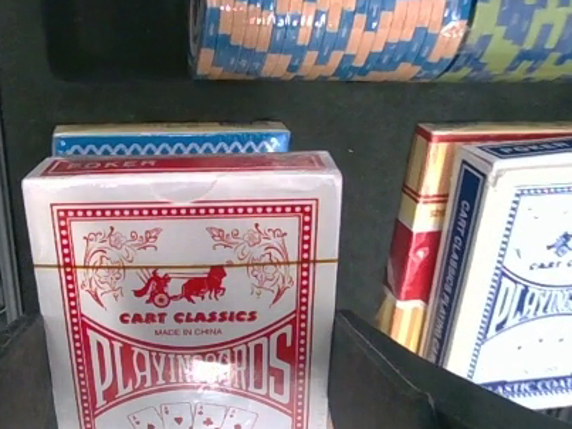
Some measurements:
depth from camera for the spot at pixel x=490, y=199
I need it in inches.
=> 7
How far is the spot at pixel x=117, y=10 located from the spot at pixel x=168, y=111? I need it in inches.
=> 1
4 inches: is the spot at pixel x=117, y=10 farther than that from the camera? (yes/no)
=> yes
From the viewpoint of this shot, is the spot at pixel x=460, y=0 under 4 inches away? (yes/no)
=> no
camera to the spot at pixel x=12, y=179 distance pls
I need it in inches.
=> 7
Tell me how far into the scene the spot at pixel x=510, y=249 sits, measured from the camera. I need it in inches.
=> 7
